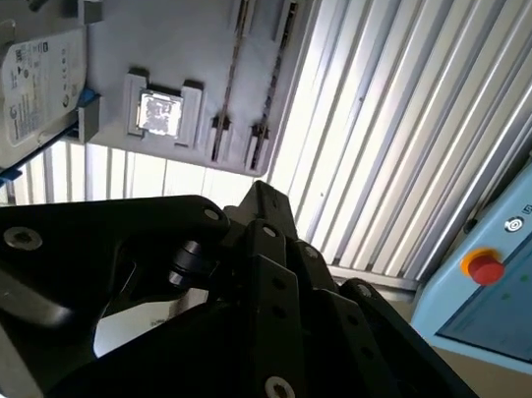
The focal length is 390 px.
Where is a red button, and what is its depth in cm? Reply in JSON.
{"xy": [485, 267], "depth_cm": 37.0}
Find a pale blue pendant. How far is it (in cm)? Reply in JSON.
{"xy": [513, 301], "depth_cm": 42.0}
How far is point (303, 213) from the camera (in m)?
0.408
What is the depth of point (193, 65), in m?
0.322
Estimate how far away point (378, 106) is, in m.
0.346
